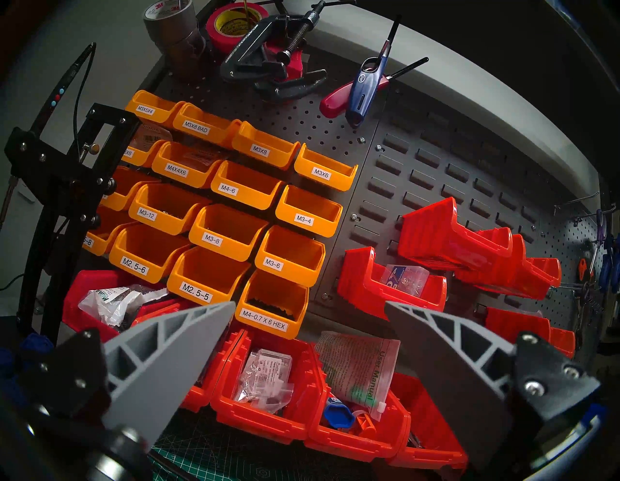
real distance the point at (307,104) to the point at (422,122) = 24 cm
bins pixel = (284,295)
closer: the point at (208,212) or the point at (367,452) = the point at (367,452)
